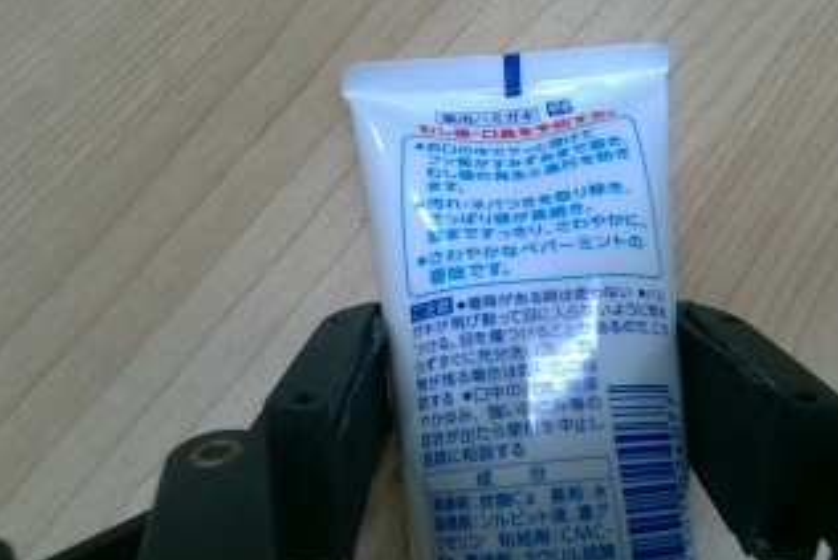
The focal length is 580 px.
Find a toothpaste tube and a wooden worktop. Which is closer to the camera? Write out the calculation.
Toothpaste tube: pixel (529, 325), depth ≈ 8.5 cm
Wooden worktop: pixel (104, 195), depth ≈ 11.5 cm
Depths: 8.5 < 11.5
Closer to the camera: toothpaste tube
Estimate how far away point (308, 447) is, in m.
0.07
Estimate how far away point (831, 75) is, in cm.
11.7
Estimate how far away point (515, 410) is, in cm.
8.1
